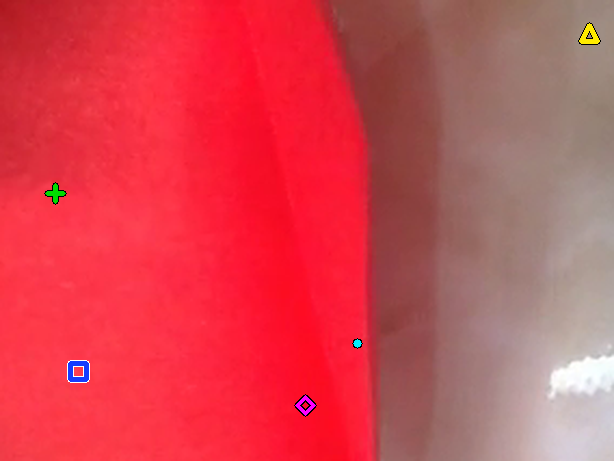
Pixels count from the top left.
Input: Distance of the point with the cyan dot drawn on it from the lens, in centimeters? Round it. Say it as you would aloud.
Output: eleven centimetres
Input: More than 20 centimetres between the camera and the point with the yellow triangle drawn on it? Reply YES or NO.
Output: NO
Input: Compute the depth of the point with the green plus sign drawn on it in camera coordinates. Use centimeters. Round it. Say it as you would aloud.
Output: eleven centimetres
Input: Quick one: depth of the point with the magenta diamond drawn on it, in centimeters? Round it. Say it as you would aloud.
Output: eleven centimetres
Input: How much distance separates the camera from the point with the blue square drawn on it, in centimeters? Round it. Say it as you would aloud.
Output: eleven centimetres
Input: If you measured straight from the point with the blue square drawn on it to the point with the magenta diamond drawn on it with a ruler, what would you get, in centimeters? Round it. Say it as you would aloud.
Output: three centimetres
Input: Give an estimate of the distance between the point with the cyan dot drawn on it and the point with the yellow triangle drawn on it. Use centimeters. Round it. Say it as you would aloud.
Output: five centimetres
